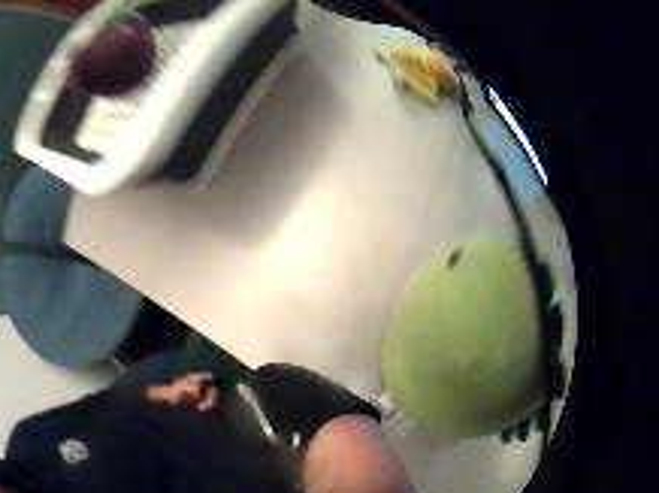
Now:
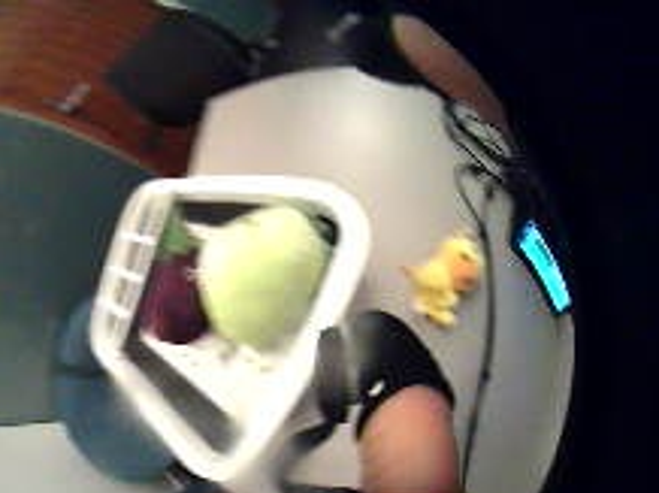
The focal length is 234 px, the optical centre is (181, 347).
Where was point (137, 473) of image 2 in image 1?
[84, 360]
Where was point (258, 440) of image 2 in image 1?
[178, 83]
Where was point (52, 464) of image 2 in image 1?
out of view
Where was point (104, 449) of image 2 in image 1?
[51, 336]
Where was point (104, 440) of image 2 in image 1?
[52, 326]
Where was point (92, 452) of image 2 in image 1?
[39, 340]
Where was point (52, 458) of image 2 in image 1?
[2, 354]
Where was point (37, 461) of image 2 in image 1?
out of view
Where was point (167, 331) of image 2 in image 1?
[90, 77]
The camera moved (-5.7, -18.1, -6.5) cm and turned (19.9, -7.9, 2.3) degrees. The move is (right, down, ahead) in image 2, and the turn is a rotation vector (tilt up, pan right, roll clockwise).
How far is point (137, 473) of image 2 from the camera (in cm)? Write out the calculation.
Same point in image 1: (84, 360)
Lens distortion: too large to triangulate
Estimated depth ≈ 92.6 cm
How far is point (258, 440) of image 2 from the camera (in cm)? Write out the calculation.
Same point in image 1: (178, 83)
Lens distortion: too large to triangulate
Estimated depth ≈ 18.4 cm
